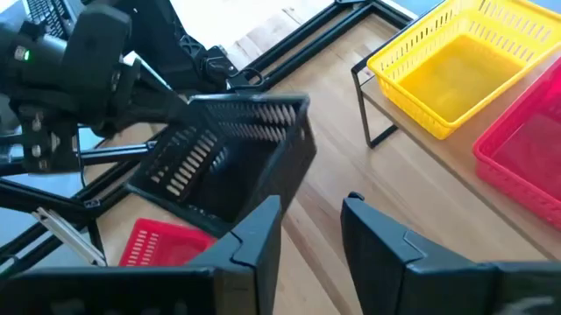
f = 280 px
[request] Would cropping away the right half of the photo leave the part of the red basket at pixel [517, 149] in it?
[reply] No.
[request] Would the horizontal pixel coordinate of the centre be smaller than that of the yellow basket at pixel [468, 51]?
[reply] Yes.
